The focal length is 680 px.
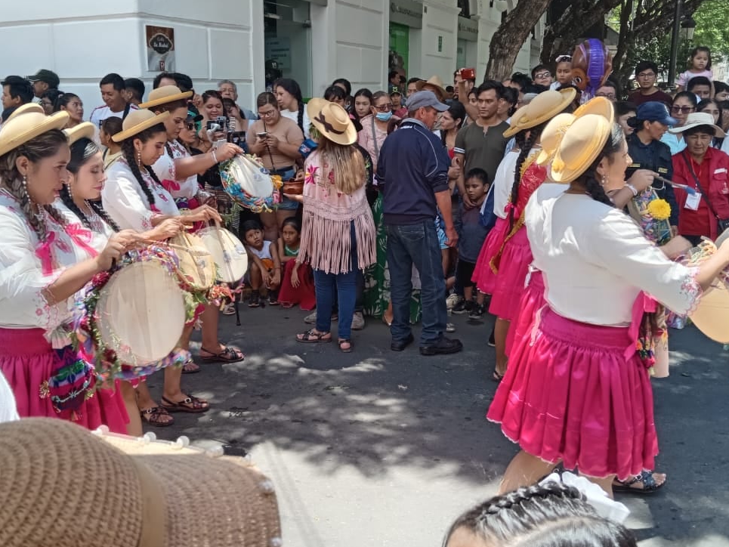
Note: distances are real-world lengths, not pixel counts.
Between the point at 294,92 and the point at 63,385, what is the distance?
470 cm

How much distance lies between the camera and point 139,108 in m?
4.18

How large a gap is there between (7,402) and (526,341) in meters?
2.08

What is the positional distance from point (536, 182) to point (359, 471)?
203cm

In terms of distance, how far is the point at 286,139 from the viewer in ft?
21.0

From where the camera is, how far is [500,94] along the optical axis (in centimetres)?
591

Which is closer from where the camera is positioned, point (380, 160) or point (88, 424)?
point (88, 424)

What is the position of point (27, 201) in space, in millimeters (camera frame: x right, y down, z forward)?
(-1315, -282, 2622)

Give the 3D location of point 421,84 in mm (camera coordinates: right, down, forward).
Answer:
(747, -2494, 8945)

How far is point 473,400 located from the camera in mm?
4639

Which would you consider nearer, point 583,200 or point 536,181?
point 583,200

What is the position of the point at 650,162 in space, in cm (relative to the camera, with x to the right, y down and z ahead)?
(239, -93, 571)

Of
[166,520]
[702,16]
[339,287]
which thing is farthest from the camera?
[702,16]

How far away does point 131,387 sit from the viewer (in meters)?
3.37

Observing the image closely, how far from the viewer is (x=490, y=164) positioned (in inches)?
239

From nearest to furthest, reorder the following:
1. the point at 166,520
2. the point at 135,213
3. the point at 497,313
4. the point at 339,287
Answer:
the point at 166,520 < the point at 135,213 < the point at 497,313 < the point at 339,287

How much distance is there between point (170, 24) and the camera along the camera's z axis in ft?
25.1

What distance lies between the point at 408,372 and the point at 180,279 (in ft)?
8.12

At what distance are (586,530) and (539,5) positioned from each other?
1044cm

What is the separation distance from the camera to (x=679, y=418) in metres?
4.37

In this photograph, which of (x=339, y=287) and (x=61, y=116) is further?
(x=339, y=287)

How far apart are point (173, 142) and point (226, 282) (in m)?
1.66

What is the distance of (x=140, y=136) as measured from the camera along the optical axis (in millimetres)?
3821
